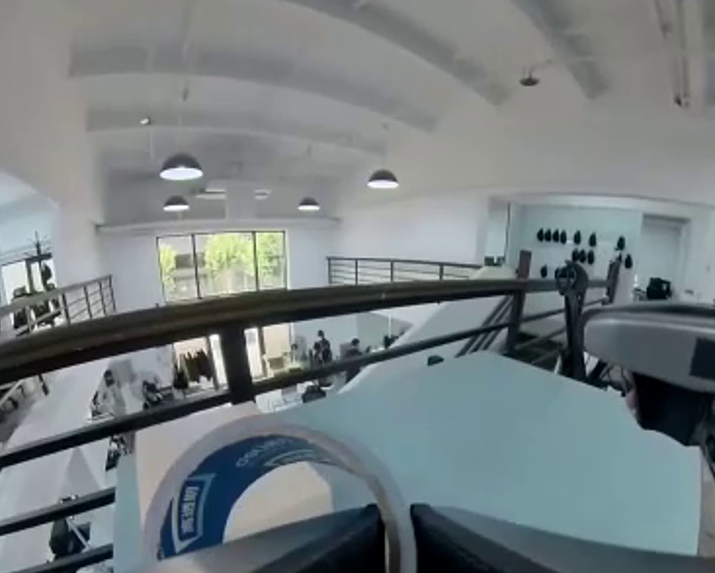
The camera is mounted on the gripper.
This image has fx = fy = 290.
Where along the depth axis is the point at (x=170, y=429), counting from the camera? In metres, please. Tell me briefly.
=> About 0.46 metres from the camera.
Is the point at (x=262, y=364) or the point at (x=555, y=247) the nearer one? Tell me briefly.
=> The point at (x=555, y=247), by the look of it.
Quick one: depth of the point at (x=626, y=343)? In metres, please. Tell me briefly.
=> 0.11 metres.
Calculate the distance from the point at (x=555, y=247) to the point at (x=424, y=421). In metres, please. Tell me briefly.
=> ~6.28 metres
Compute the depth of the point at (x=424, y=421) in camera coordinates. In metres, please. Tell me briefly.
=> Roughly 0.59 metres.
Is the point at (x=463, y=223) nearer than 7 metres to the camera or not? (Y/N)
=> Y
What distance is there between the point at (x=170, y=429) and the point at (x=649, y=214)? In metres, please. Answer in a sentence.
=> It's about 7.01 metres.
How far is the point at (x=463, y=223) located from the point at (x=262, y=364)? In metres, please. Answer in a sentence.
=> That's roughly 6.31 metres.
